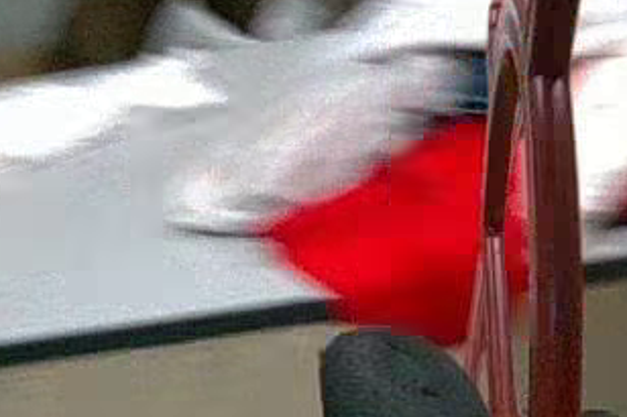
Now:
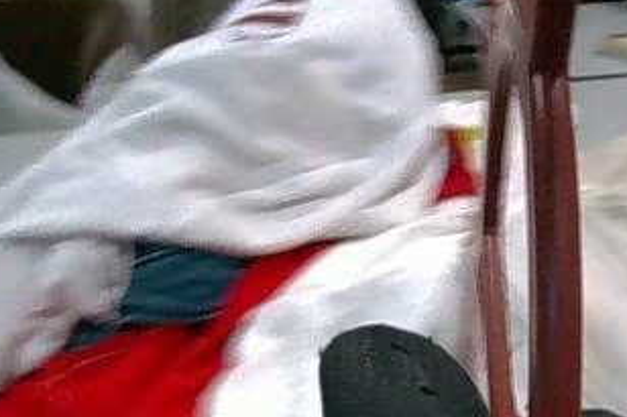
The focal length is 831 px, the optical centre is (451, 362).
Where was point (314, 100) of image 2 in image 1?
out of view
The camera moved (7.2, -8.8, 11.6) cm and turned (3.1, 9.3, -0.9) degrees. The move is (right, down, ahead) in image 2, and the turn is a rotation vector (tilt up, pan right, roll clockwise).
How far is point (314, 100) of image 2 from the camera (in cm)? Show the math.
Match in image 1: out of view, so can't triangulate
Estimated depth ≈ 38.9 cm
